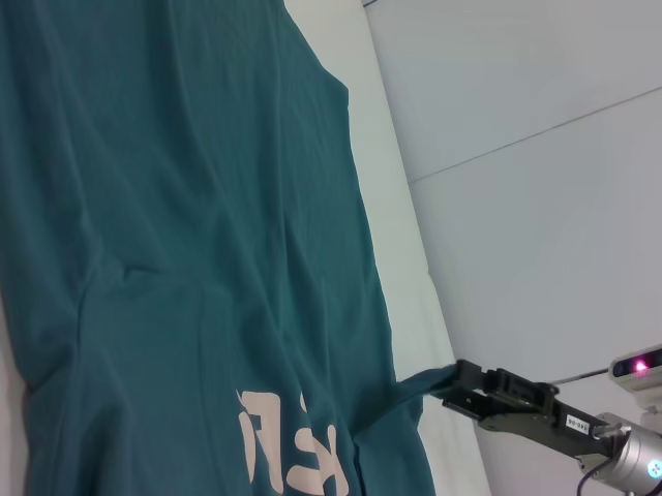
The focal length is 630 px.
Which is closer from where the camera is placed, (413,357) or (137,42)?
(137,42)

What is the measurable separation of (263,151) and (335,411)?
0.193 m

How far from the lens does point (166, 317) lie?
0.270 m

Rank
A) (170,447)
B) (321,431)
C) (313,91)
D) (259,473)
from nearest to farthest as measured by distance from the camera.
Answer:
(170,447) < (259,473) < (321,431) < (313,91)

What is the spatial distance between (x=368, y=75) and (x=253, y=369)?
762 mm

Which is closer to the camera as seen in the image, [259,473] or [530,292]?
[259,473]

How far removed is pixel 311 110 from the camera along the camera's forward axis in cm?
62.9

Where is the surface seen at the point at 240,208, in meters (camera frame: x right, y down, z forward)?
(-0.053, -0.028, 0.398)

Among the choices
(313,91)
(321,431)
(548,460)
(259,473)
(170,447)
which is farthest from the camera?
(548,460)

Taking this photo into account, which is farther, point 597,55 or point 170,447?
point 597,55

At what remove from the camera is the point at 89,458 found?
0.668ft

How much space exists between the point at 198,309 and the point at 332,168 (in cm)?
35.6

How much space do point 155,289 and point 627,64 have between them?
2.976 ft

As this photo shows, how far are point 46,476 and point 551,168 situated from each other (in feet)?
2.930

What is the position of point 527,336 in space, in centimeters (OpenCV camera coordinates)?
(28.8, 12.0, 90.0)

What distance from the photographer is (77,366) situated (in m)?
0.209

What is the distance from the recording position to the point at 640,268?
0.860m

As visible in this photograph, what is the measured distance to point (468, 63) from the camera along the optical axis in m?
1.068

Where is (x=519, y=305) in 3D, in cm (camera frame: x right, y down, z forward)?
(28.3, 7.7, 91.7)

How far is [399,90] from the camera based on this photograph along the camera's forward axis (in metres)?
1.113

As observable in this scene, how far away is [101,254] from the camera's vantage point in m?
0.243

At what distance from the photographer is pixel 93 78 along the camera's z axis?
296 mm

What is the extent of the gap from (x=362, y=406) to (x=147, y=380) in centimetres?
25.0
